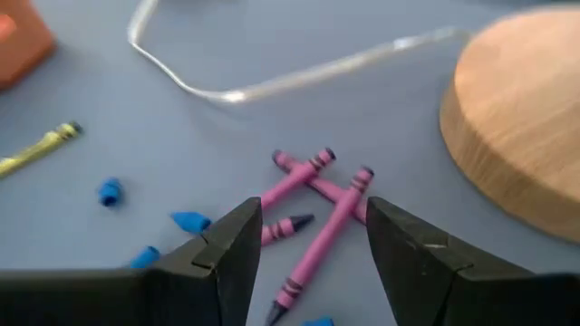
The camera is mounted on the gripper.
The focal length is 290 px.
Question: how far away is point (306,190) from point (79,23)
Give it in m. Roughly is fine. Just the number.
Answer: 0.34

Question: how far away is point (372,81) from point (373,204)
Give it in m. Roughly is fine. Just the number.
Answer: 0.14

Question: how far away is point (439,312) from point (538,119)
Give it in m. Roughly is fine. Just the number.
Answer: 0.13

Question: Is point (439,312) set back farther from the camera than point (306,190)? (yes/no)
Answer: no

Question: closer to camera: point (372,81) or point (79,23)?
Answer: point (372,81)

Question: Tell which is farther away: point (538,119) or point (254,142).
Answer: point (254,142)

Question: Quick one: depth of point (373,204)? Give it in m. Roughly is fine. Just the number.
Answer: 0.10

